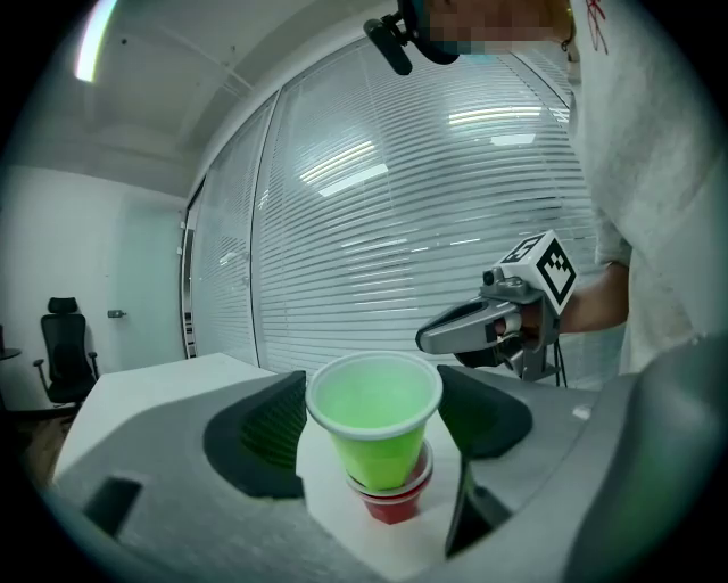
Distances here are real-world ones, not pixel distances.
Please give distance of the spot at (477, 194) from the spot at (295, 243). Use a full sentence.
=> As the crow flies, the spot at (477, 194) to the spot at (295, 243) is 474 millimetres.
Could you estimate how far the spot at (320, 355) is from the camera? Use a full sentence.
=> The range from the camera to the spot at (320, 355) is 438 millimetres.
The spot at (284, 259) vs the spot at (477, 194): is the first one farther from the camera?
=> yes
